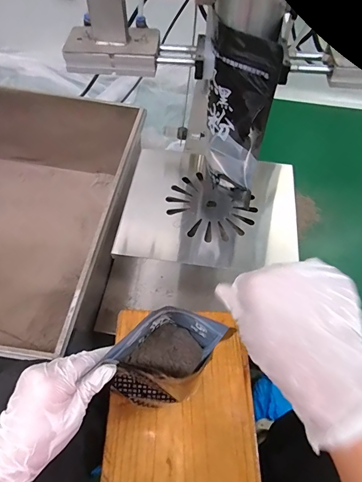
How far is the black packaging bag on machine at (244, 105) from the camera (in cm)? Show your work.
Opposite edges: (251, 35), (219, 179)
Actual size ≈ 19.0 cm
Size in the image = √((251 − 219)² + (179 − 35)²) = 148 px
Focal length ≈ 360 px
Distance from the camera = focal length × actual size / size in the image = 360 × 19.0 / 148 = 46.2 cm
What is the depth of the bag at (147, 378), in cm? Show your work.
Opposite edges: (194, 312), (132, 401)
Actual size ≈ 11.5 cm
Size in the image = √((194 − 132)² + (401 − 312)²) = 108 px
Distance from the camera = focal length × actual size / size in the image = 360 × 11.5 / 108 = 38.3 cm
